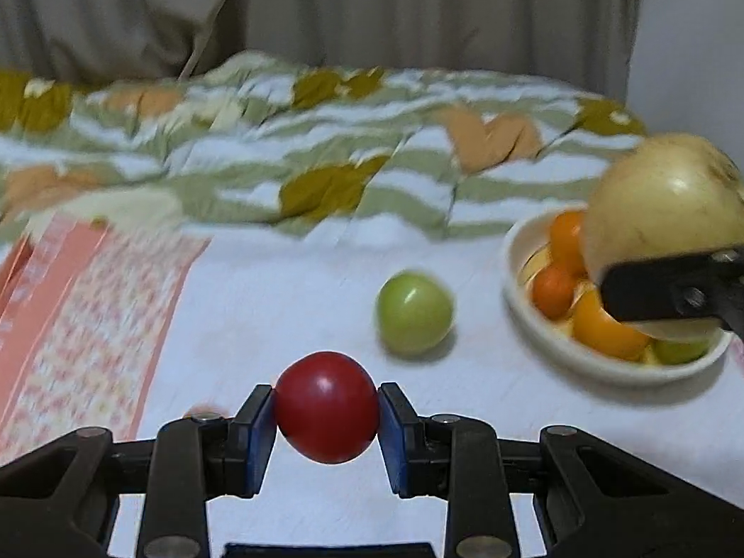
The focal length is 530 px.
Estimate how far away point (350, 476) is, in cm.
29.6
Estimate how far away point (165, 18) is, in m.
1.24
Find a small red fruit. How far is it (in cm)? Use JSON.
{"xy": [325, 406], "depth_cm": 13.6}
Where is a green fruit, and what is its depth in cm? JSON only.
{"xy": [414, 312], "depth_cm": 34.2}
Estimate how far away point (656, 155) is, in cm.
14.3
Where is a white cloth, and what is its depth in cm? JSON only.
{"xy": [271, 309], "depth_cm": 40.9}
